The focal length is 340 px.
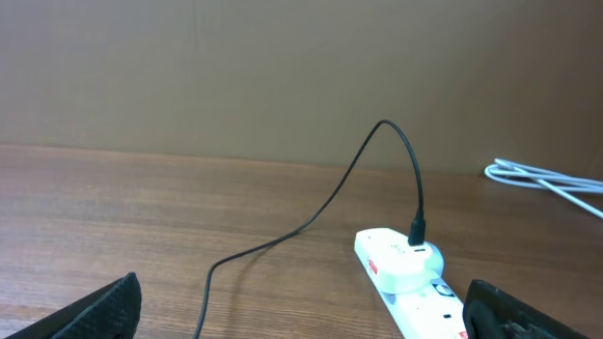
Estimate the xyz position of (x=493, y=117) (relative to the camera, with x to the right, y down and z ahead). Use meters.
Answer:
(0.329, -0.089, 0.571)

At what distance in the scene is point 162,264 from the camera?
14.43 inches

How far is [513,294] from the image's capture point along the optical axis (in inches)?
13.54

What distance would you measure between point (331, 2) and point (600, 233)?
19.77 inches

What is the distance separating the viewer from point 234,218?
0.45 m

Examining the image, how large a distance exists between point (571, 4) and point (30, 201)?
0.83 m

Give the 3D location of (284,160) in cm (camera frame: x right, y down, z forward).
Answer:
(-3.1, -1.8, 63.7)

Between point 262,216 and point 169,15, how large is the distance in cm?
36.0

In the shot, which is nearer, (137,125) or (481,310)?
(481,310)

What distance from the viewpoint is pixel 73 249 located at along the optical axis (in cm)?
38.5

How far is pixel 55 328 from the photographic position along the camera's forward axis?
0.07 metres

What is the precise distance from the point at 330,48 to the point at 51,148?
563 mm

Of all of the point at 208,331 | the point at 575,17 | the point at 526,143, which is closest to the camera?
the point at 208,331

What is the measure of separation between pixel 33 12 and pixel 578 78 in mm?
896

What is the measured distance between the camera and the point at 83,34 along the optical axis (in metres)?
0.57

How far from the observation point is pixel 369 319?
309 millimetres

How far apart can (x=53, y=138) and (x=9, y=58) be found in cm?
15.2

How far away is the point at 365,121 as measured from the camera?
0.59 m

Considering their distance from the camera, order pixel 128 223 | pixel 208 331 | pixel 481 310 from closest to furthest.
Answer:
pixel 481 310
pixel 208 331
pixel 128 223

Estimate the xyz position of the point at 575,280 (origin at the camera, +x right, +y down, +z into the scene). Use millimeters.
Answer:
(304, 123, 366)

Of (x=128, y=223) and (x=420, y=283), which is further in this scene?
(x=128, y=223)

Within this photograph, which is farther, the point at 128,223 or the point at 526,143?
the point at 526,143

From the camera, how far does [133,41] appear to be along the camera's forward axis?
1.850 ft
